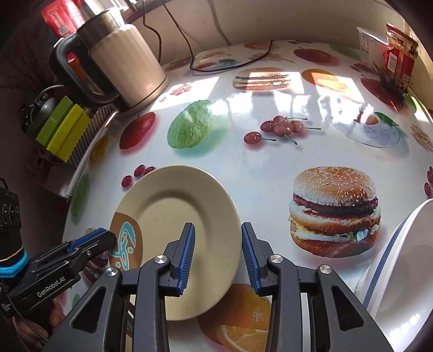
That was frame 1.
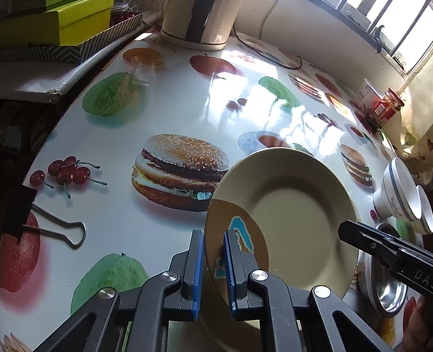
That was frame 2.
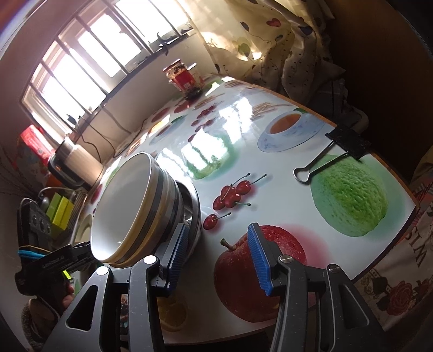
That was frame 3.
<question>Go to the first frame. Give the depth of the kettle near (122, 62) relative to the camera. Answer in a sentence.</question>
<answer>From the lens, the kettle near (122, 62) is about 202 mm away.</answer>
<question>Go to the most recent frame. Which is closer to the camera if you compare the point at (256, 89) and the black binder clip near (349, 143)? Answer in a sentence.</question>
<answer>Measured from the camera, the closer of the point at (256, 89) and the black binder clip near (349, 143) is the black binder clip near (349, 143).</answer>
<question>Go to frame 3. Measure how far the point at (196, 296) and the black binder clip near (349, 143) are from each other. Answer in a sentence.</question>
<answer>The straight-line distance between the point at (196, 296) and the black binder clip near (349, 143) is 222 mm.</answer>
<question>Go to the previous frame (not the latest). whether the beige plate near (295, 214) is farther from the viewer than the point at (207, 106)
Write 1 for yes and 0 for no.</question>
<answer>0</answer>
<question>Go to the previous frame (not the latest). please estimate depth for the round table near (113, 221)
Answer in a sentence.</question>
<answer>The round table near (113, 221) lies at roughly 150 mm from the camera.</answer>
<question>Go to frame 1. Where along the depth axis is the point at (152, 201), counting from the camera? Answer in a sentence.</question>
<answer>From where the picture was taken, the point at (152, 201) is about 167 mm away.</answer>
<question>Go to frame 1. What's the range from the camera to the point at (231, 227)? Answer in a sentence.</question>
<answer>The distance from the camera to the point at (231, 227) is 121 mm.</answer>
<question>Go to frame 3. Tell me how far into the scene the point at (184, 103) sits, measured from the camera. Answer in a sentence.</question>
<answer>The camera sees the point at (184, 103) at a depth of 489 mm.</answer>
